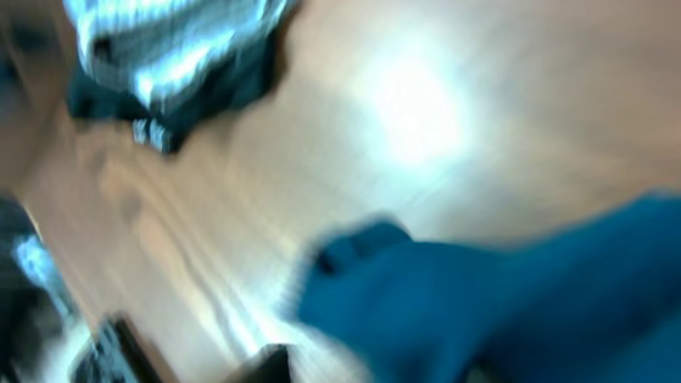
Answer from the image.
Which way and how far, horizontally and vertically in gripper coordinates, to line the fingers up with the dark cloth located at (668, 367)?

15.2 cm to the right, then 8.2 cm down

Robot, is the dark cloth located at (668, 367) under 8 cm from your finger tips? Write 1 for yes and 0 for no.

0

